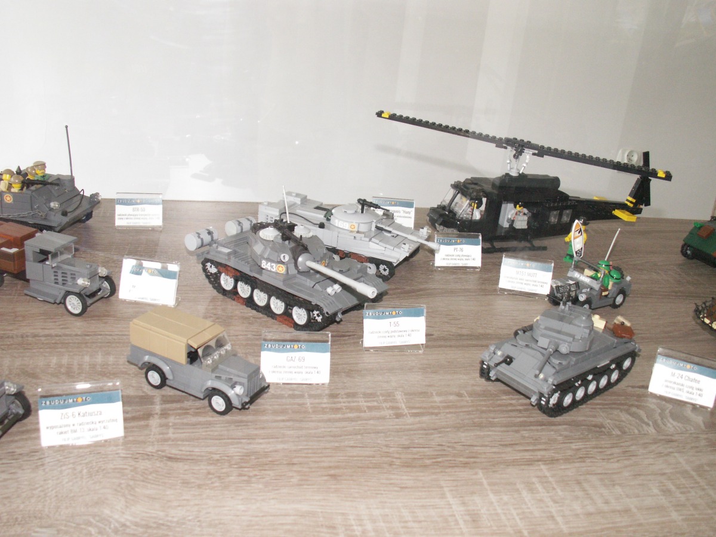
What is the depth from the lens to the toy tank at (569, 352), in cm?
57.8
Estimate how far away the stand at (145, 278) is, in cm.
65.5
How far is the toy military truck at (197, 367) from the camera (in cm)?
53.6
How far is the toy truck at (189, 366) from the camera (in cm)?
53.6
